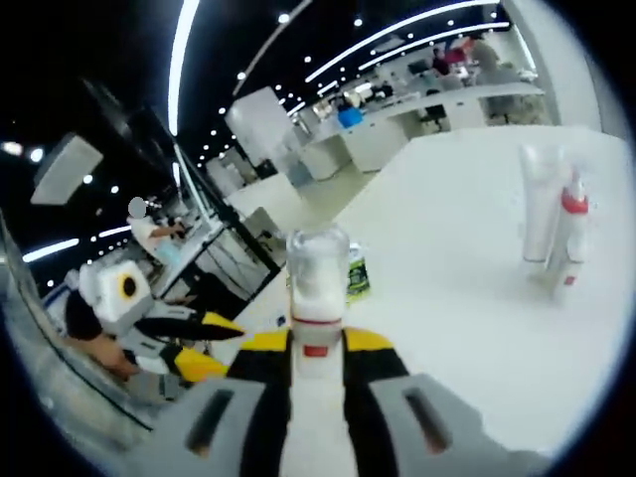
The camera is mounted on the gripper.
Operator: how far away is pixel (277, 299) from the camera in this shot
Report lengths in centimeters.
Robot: about 44.2cm
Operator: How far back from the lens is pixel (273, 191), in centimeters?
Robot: about 194.2cm
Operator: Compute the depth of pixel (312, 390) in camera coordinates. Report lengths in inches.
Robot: about 9.1in
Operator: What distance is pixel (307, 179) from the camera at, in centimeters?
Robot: about 422.1cm
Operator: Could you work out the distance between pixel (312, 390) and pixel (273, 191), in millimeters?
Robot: about 1877mm
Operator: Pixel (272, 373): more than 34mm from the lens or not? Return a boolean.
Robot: true
